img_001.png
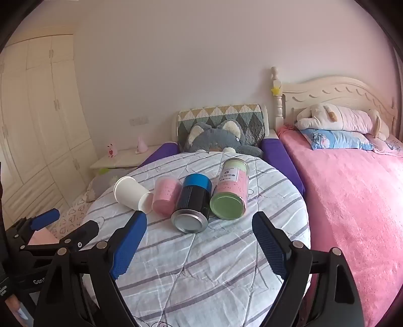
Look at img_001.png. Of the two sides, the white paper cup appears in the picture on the left.
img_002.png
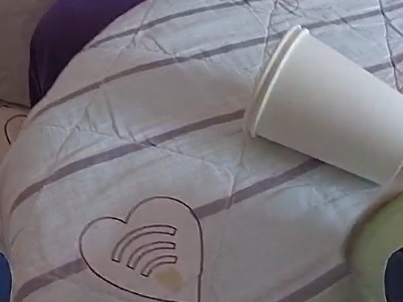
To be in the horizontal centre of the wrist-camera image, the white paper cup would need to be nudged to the left.
